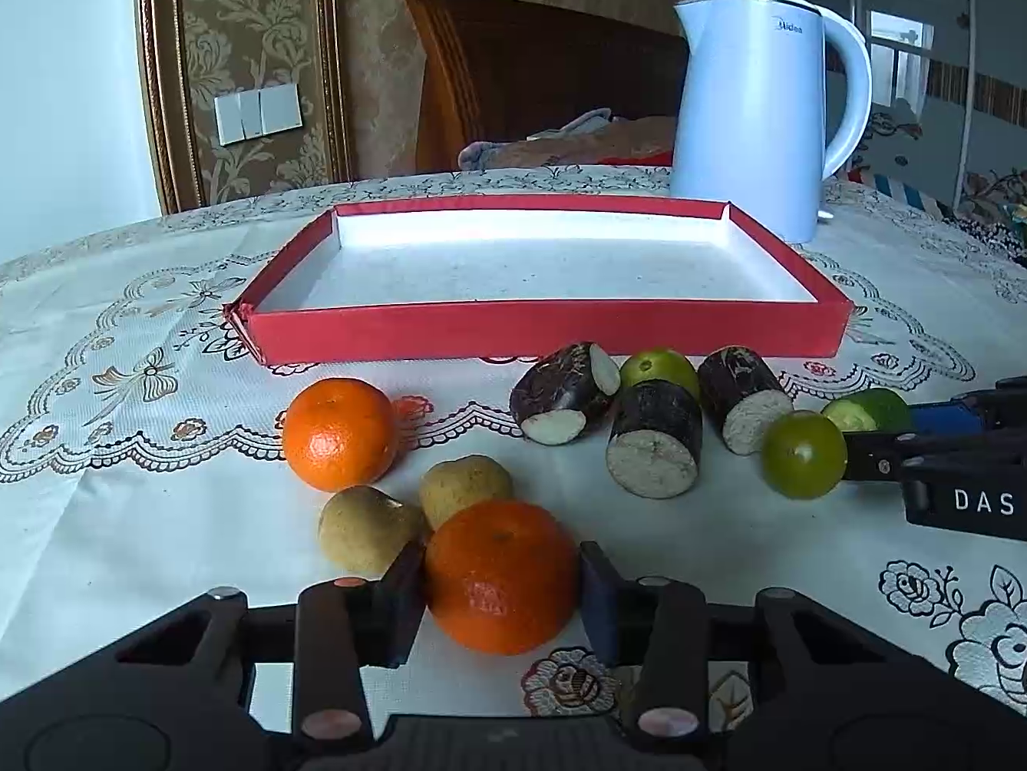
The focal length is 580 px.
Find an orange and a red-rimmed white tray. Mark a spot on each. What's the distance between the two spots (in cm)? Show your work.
Orange: pixel (500, 563), depth ≈ 13.1 cm
Red-rimmed white tray: pixel (500, 275), depth ≈ 37.3 cm
Difference in the image plane ≈ 12.8 cm
Depth difference = 37.3 − 13.1 = 24.2 cm
Distance = √(difference in the image plane² + depth difference²) = √(12.8² + 24.2²) = 27.4 cm
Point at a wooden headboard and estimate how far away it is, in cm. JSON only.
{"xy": [513, 71], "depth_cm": 130.0}
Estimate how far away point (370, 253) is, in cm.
41.4
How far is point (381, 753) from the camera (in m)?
0.054
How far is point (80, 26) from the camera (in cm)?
57.1
